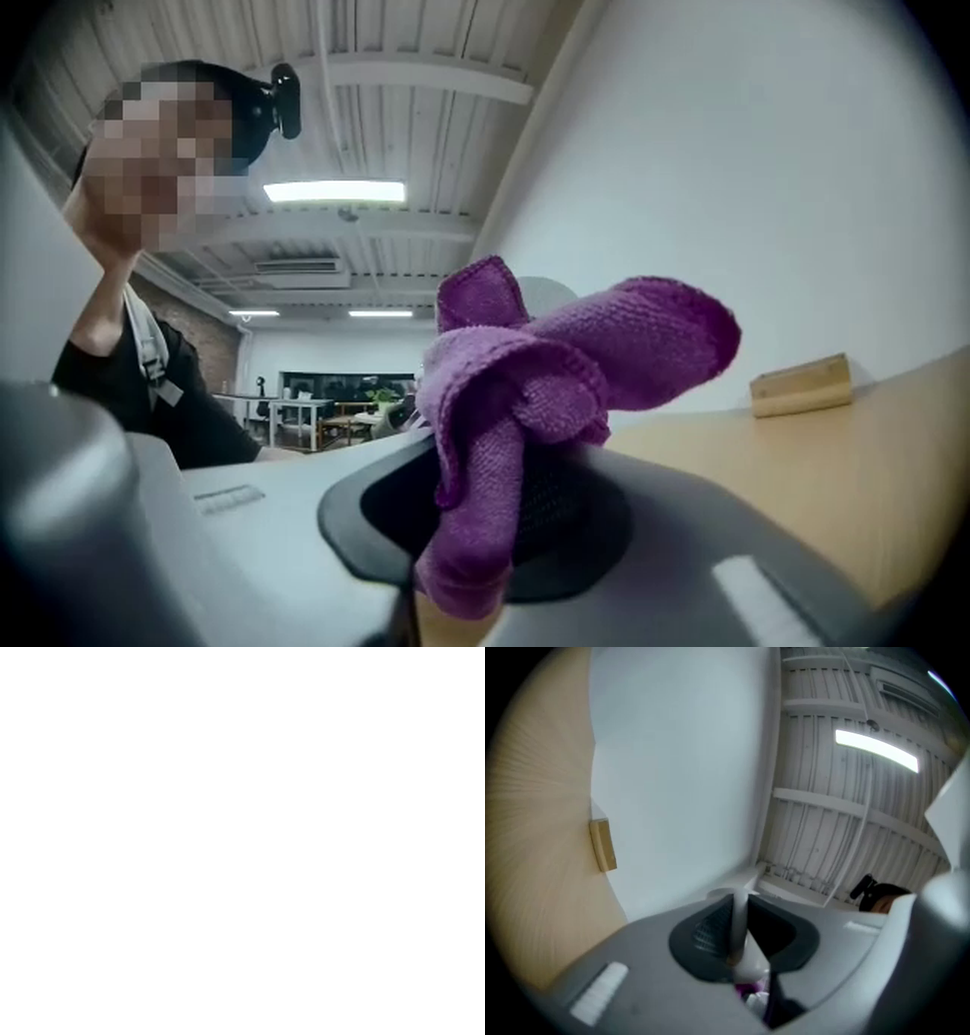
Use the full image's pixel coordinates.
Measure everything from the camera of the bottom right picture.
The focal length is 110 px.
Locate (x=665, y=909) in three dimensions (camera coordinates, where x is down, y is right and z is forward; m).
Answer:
(0.623, -0.606, 0.821)

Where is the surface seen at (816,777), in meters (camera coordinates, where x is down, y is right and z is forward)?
(-0.952, 1.292, 1.411)

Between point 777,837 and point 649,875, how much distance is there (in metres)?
1.923

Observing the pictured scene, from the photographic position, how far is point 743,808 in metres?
1.353

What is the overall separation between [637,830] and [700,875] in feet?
2.386

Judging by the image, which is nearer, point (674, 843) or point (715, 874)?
point (674, 843)

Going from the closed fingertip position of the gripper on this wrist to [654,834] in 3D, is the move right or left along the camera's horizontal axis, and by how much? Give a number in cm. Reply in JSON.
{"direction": "left", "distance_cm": 51.5}

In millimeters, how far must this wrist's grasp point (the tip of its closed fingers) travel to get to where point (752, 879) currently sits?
1683

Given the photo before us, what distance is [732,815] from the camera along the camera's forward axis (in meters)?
1.241

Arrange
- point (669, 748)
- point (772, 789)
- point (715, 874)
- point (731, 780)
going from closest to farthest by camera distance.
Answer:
1. point (669, 748)
2. point (731, 780)
3. point (715, 874)
4. point (772, 789)

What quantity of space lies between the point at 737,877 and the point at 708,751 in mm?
1550

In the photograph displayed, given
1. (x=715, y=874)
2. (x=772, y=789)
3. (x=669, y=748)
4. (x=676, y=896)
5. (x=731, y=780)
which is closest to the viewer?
(x=669, y=748)

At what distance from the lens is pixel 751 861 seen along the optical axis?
193.0 centimetres

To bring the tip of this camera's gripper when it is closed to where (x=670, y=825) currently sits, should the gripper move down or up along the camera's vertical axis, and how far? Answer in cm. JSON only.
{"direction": "up", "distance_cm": 14.7}

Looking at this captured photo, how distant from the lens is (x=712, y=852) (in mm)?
1149

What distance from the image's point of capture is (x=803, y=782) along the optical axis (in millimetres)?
1554

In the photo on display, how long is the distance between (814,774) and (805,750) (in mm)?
451

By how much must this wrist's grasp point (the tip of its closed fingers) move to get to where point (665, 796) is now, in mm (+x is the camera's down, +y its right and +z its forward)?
(-331, -450, 533)

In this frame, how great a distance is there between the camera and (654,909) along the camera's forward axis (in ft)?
2.406

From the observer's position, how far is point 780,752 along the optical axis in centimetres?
146.7

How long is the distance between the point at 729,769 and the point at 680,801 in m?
0.590

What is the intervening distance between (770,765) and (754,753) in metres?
0.370

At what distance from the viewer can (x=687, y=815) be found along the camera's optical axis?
81.5 centimetres

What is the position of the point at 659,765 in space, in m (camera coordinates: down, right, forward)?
(-0.455, -0.454, 0.554)

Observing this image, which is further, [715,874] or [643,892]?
[715,874]

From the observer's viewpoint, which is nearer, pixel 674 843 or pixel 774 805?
pixel 674 843

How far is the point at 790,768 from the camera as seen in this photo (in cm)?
160.9
